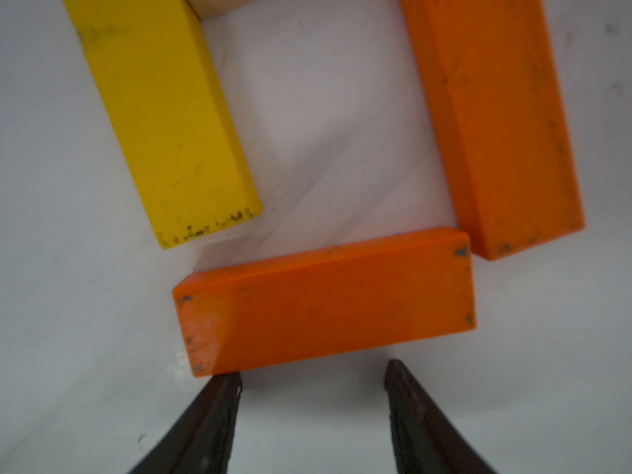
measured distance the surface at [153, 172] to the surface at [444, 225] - 94 mm
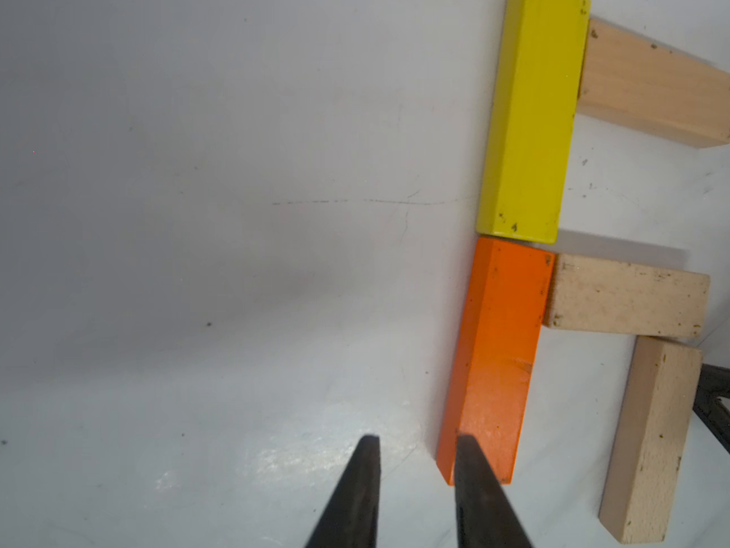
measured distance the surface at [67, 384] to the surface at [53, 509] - 36 mm
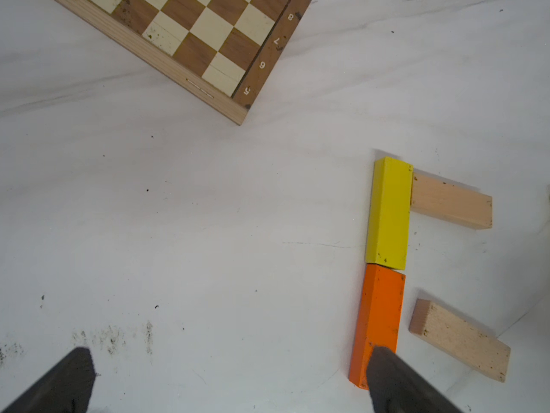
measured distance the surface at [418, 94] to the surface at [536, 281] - 209 mm
